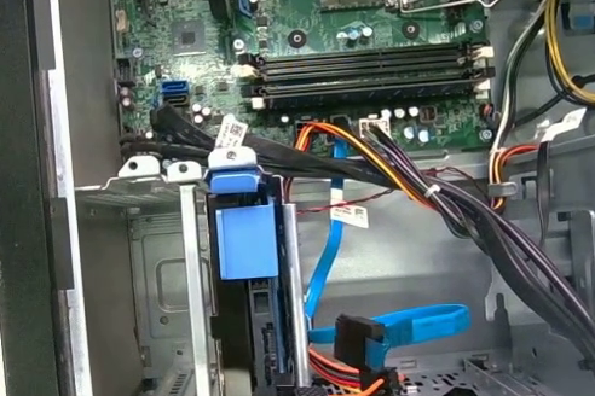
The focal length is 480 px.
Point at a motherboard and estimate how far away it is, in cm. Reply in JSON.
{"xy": [276, 29], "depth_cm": 31.6}
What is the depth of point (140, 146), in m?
0.28
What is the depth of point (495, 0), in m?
0.31
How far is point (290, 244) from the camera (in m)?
0.19
